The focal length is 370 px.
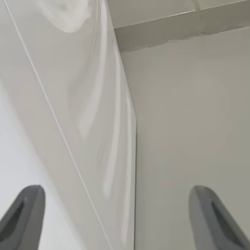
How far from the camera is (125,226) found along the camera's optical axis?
0.491m

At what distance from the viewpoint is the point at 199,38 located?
3.386 feet

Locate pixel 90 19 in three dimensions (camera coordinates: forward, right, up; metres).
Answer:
(0.489, -0.045, 0.136)

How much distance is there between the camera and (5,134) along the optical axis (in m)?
0.228

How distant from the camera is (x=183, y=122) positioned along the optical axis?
2.500ft

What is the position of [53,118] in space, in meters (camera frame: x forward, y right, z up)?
(0.283, -0.056, 0.005)

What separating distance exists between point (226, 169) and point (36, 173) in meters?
0.455

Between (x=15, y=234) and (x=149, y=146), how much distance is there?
0.651 meters

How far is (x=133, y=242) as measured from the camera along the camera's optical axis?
0.528 meters

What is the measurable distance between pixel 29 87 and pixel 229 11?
2.886 feet

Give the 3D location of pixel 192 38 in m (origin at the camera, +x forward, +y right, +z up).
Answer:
(1.050, 0.185, 0.237)

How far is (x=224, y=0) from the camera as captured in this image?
103.1cm

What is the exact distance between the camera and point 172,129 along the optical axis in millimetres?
754

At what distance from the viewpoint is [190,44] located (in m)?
1.025

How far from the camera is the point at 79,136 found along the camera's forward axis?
0.346 meters

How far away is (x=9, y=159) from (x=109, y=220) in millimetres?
197
